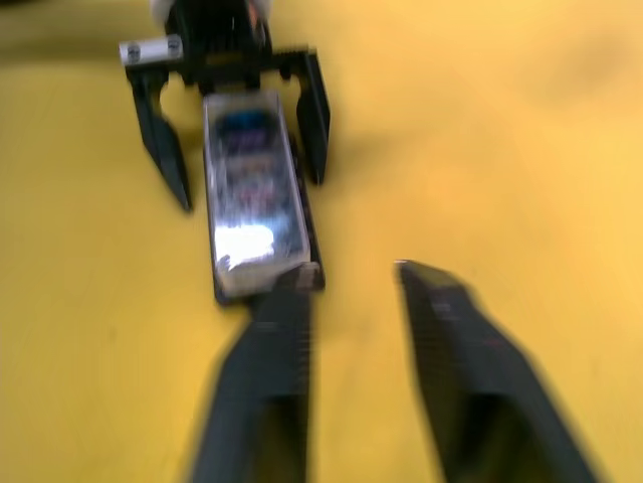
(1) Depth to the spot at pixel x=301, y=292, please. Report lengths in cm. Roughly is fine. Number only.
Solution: 8
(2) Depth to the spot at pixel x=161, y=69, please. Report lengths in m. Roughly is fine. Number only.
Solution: 0.21
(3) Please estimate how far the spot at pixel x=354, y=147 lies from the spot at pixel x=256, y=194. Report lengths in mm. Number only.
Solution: 75
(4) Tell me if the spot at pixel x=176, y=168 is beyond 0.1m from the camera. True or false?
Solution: true
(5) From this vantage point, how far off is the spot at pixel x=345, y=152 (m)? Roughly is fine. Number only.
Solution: 0.23
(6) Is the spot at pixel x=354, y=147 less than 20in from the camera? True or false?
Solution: true
